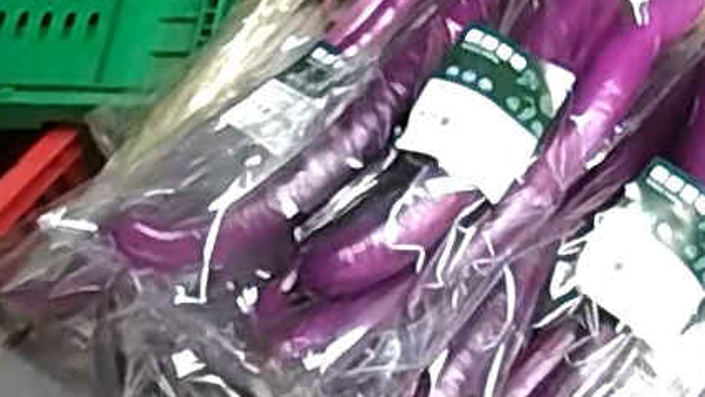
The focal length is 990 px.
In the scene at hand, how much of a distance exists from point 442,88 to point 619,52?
105 mm

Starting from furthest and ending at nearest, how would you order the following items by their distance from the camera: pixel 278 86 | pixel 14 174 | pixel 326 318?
pixel 14 174 > pixel 278 86 > pixel 326 318

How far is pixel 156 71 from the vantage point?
2.310 feet

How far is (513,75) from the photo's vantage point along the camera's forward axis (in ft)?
1.526

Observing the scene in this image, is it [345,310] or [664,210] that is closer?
[345,310]

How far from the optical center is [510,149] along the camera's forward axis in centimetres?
44.9

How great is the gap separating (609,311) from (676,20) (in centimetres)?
17.2

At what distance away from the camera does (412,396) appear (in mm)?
433

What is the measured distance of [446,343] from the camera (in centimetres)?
44.1

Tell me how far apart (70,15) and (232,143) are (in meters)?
0.273

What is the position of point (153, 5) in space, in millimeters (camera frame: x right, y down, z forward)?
(-147, -144, 742)

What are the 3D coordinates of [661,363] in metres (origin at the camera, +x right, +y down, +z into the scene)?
(0.151, 0.080, 0.478)

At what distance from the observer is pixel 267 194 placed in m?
0.453

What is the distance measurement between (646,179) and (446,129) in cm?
10.3

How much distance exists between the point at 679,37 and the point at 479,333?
20.0 cm

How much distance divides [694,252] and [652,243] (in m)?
0.021

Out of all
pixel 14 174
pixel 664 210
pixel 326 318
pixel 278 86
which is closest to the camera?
pixel 326 318

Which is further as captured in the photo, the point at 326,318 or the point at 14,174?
the point at 14,174

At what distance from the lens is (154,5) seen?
2.428 ft

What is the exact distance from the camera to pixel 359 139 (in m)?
0.470

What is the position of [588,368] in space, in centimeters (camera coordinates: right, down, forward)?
(10.6, 7.5, 43.9)

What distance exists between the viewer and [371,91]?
0.482m
